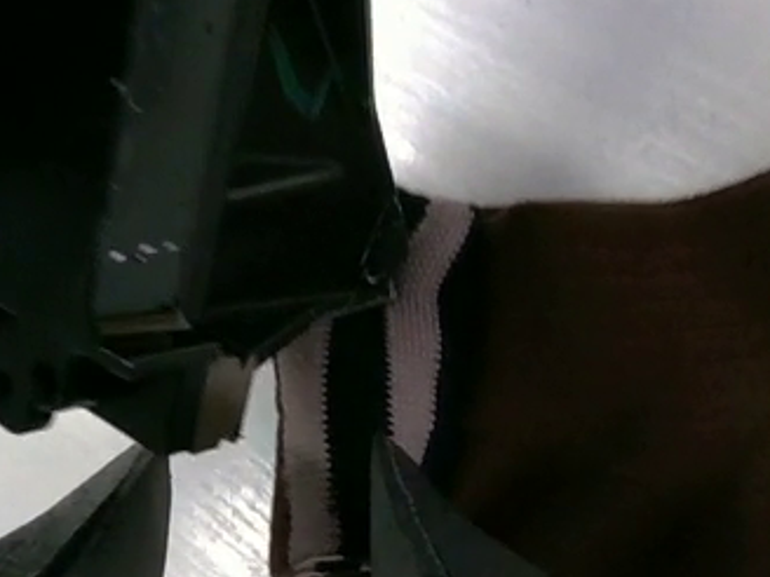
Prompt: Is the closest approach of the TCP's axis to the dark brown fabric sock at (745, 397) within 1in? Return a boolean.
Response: False

